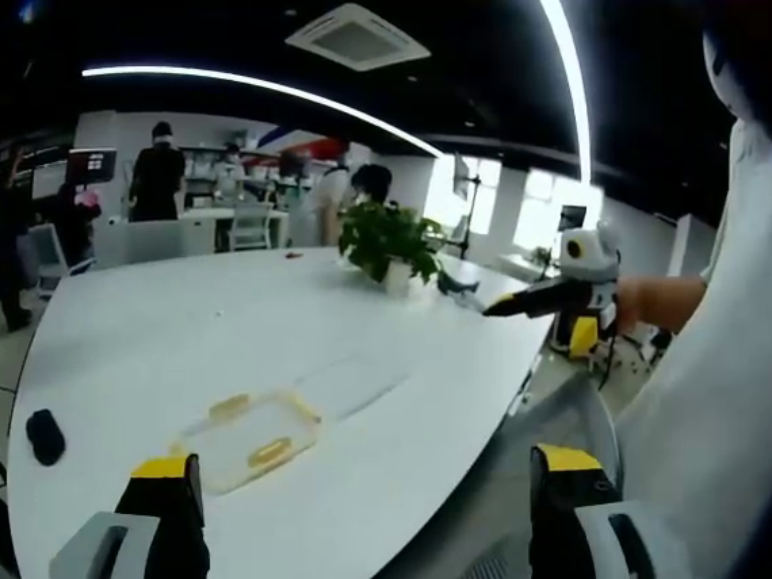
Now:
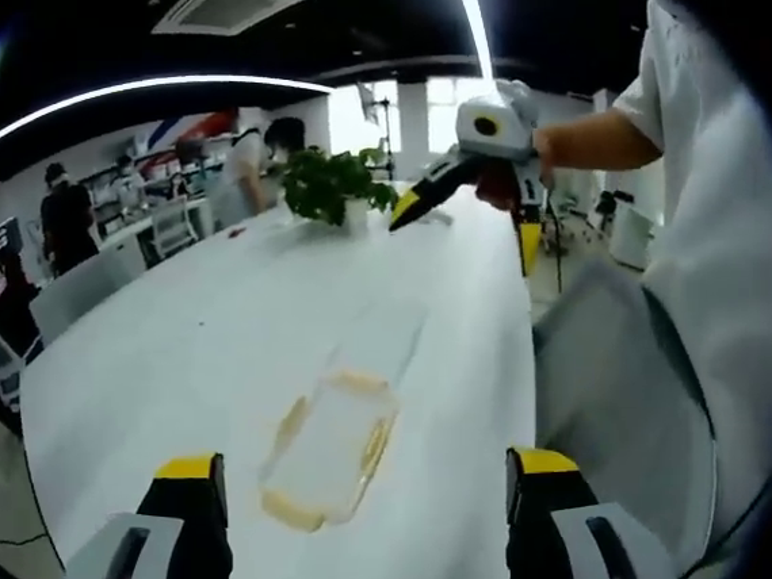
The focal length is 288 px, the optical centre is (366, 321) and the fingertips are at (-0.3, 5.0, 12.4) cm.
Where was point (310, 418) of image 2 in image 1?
[245, 416]
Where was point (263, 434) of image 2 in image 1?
[203, 406]
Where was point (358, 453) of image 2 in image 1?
[250, 451]
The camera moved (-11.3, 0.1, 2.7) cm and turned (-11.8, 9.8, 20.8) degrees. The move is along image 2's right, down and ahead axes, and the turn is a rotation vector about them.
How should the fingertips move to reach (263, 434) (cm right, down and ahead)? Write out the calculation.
Same point in image 1: (203, 406)
Lens distortion: too large to triangulate
Estimated depth: about 30.8 cm
Right of the camera: about -12.2 cm
Down from the camera: about 13.4 cm
Offset = (right, down, depth) - fingertips = (-12.2, 13.4, 30.8) - (-0.3, 5.0, 12.4) = (-11.9, 8.4, 18.4) cm
Between the fingers? no
